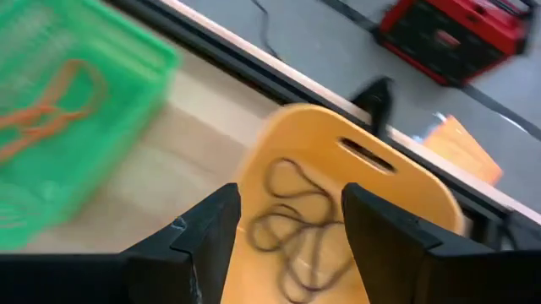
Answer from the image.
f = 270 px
nearest pick (the surface at (233,155), the surface at (404,84)) ... the surface at (233,155)
the surface at (68,146) distance from lens ... 213 millimetres
closest between the surface at (528,95) and the surface at (326,220) ... the surface at (326,220)
closer: the surface at (25,20) or the surface at (466,108) ... the surface at (25,20)
